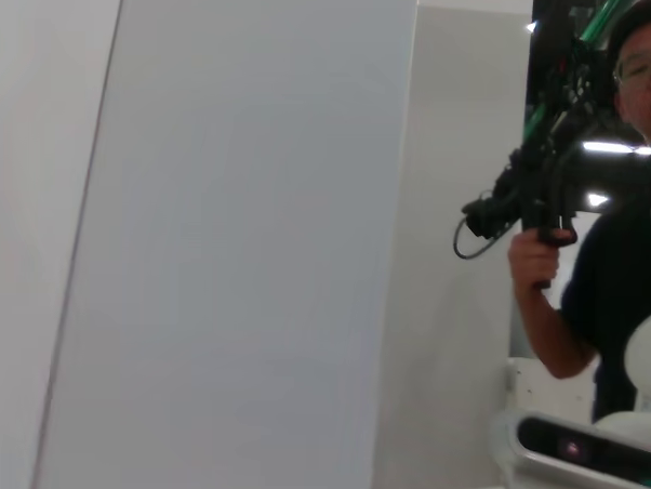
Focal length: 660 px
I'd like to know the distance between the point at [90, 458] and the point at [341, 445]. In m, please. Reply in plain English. The distance from the point at [90, 458] to the point at [341, 445] is 0.289 m.
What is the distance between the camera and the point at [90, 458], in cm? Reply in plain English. The camera sees the point at [90, 458] at a depth of 76.3 cm.
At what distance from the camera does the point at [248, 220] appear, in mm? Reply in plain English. The camera is separated from the point at [248, 220] by 804 mm.
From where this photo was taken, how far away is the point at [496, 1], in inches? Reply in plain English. The point at [496, 1] sits 67.7 in from the camera.
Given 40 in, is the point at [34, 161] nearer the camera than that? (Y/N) Y.
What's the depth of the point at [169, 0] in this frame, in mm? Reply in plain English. Relative to the camera, the point at [169, 0] sits at a depth of 840 mm.
